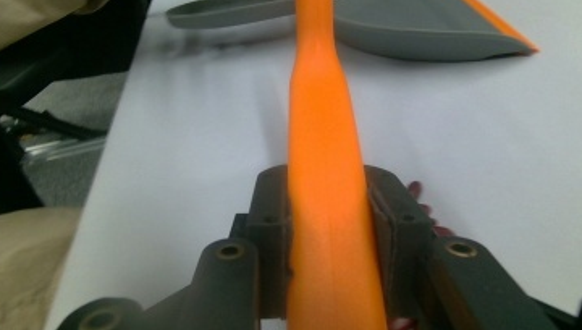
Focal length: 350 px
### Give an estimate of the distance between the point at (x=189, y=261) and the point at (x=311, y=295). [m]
0.107

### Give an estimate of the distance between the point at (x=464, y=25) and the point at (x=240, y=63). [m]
0.175

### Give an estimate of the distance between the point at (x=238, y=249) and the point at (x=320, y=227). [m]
0.021

